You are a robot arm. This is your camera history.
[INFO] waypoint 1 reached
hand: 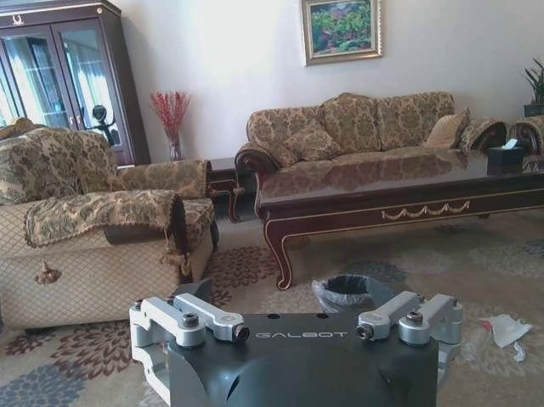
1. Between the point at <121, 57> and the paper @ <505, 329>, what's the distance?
3.64 m
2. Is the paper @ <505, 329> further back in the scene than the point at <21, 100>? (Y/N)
N
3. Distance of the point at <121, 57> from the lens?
3.23 m
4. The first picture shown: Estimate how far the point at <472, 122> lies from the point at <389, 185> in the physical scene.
1.68 m
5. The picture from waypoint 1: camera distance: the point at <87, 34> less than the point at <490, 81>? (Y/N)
Y
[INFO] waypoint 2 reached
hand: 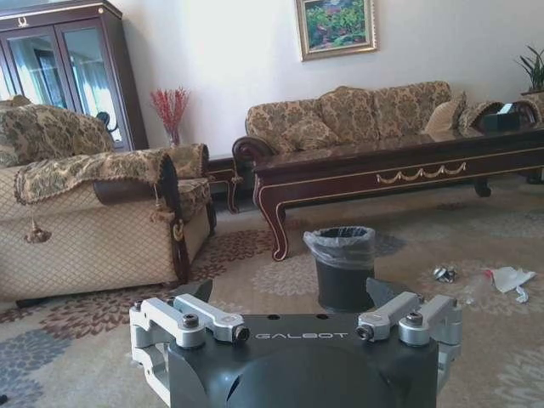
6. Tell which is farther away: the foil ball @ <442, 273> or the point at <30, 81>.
The point at <30, 81>
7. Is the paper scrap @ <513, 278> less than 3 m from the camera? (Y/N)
Y
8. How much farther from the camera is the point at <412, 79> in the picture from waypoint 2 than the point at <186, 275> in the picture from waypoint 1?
1.93 m
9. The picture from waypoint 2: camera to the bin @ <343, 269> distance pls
1.17 m
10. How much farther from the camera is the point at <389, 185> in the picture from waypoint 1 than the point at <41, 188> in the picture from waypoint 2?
0.37 m
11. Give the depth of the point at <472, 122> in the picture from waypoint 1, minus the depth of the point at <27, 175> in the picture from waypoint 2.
1.46 m
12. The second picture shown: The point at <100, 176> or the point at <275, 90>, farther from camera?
The point at <275, 90>
